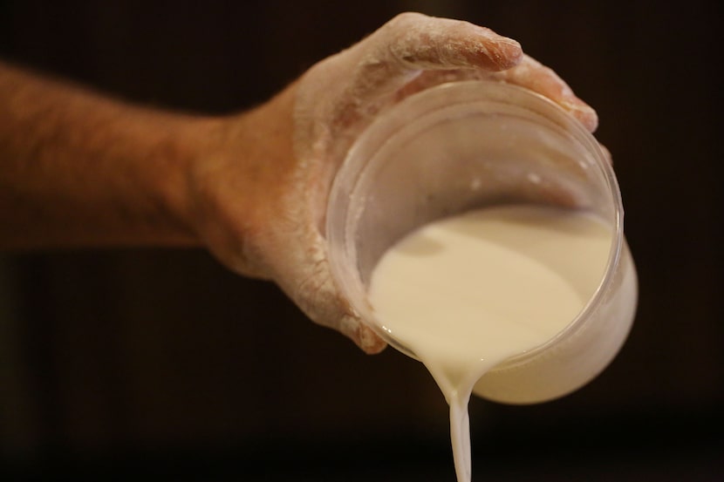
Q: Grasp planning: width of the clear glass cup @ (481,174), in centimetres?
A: 11.2 centimetres
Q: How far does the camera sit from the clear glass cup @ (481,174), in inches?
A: 20.2 inches
